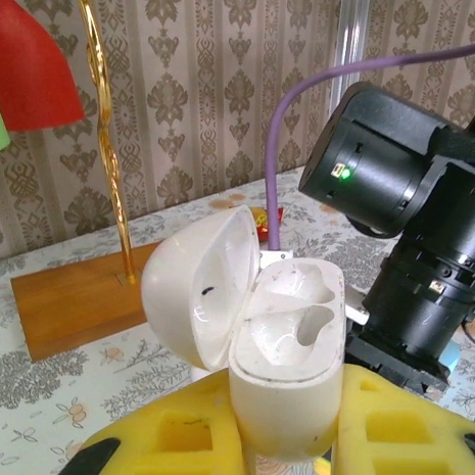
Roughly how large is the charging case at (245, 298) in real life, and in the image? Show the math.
Real size ≈ 4.4 cm
Endpoints: (186, 227), (338, 410)
Size in the image = √((338 - 186)² + (410 - 227)²) = 238 px
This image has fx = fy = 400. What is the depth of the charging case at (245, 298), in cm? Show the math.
Depth = focal length · real size / size in the image = 400 · 4.4 / 238 = 7.4 cm
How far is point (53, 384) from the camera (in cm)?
32.0
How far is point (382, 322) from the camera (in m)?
0.233
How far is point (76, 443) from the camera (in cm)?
27.8
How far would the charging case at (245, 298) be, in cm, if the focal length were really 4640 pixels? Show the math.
Depth = focal length · real size / size in the image = 4640 · 4.4 / 238 = 85.8 cm
